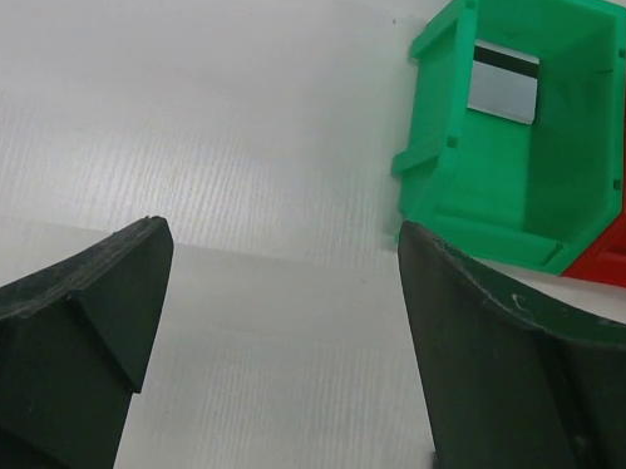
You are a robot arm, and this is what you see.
TCP to the green bin at column 522, row 193 along tool axis	13.7 cm
fingertip-to-green bin at column 522, row 193 lateral offset	17.0 cm right
